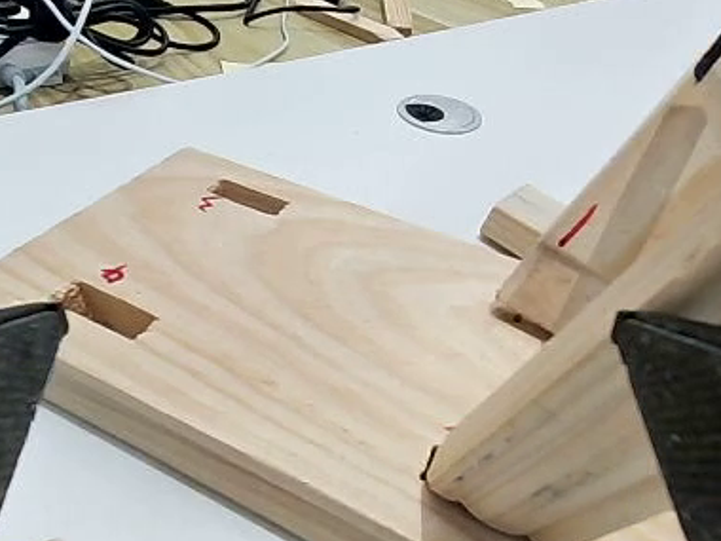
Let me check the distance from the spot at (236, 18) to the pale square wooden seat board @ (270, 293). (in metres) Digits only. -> 0.46
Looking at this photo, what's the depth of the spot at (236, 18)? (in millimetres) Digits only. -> 580
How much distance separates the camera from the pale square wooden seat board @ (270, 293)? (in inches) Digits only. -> 8
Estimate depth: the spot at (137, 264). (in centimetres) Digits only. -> 21
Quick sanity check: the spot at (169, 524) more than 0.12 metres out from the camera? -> Yes
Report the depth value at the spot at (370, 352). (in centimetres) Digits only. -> 19
